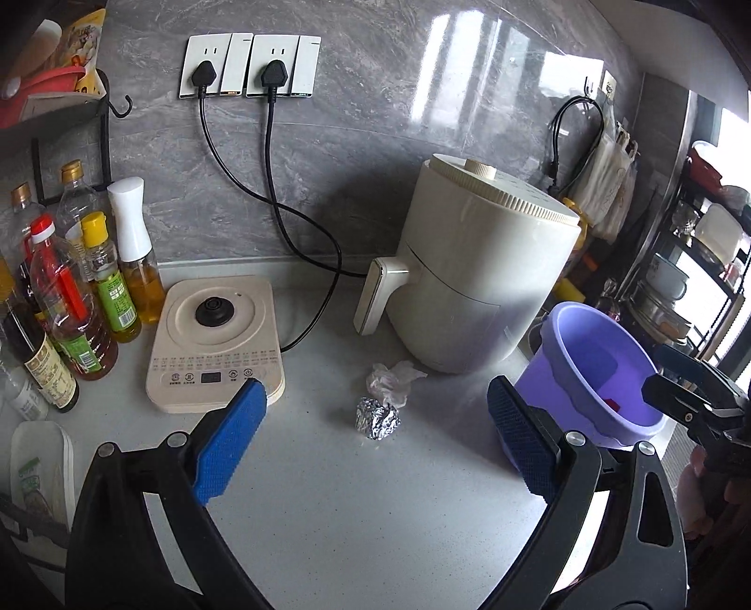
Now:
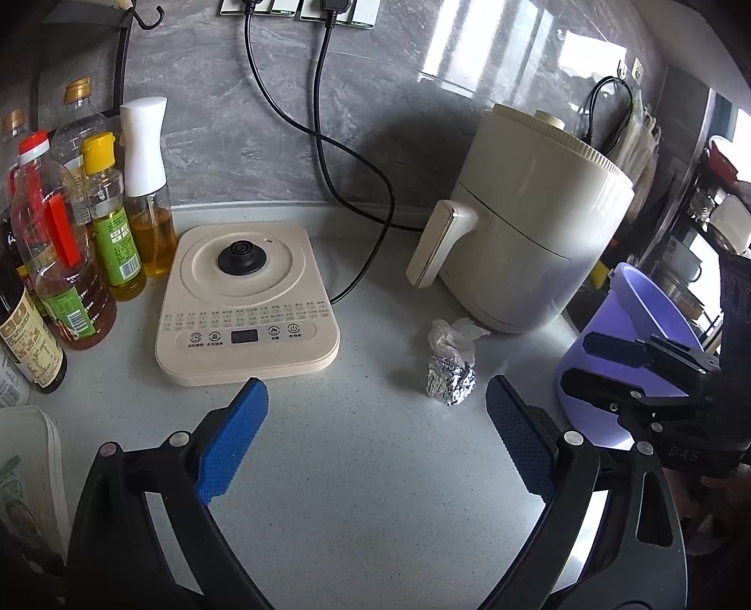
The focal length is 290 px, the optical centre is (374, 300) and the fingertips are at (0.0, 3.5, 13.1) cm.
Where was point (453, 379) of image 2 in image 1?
[373, 419]
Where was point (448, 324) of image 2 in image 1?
[386, 368]
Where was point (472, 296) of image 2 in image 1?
[413, 341]
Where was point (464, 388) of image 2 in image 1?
[385, 426]
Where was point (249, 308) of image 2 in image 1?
[216, 354]
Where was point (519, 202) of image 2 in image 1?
[449, 255]
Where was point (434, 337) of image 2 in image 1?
[370, 380]
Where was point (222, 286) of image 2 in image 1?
[197, 336]
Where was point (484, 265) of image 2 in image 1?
[420, 314]
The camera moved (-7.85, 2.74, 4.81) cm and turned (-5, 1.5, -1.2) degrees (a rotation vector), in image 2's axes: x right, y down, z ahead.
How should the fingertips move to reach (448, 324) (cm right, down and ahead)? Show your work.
In image 1: (386, 368)
Lens distortion: small
Without the rotation = (386, 368) rotated by (5, -1.5, 1.2) degrees = (377, 342)
Shift in x = 377 - 448 = -71 px
Pixels from centre = 377 - 374 = 3 px
Depth = (focal length * move right - pixels from centre * move ahead) / shift = (290 * (-7.85) - 3 * 4.81) / (-71) = (-2276.5 - 14.43) / (-71) = -2290.93 / (-71) = 32.3 cm
Right of the camera ~ 8.4 cm
Down from the camera ~ 2.7 cm
Offset = (right, down, depth) - fingertips = (8.4, 2.7, 32.3) - (0.0, 3.5, 13.1) = (8.4, -0.8, 19.2) cm
Between the fingers? no
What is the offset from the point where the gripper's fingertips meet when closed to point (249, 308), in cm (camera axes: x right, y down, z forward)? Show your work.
In image 1: (216, 354)
Lens distortion: too large to triangulate
Depth by eye ~ 25.2 cm
Right of the camera ~ -11.7 cm
Down from the camera ~ 0.7 cm
Offset = (right, down, depth) - fingertips = (-11.7, 0.7, 25.2) - (0.0, 3.5, 13.1) = (-11.7, -2.8, 12.1) cm
Between the fingers? no
